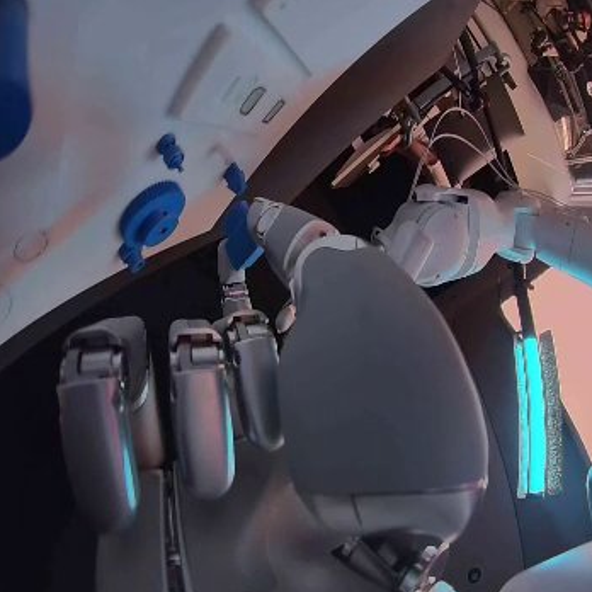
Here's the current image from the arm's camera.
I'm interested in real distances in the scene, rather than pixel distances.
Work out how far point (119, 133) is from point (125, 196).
0.053 metres
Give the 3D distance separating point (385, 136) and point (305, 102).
1.397 metres
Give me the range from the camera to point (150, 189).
0.149 metres
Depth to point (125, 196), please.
0.133 metres
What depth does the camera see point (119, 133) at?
0.090 metres
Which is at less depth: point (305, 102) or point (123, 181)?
point (123, 181)
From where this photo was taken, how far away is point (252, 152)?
0.235 metres
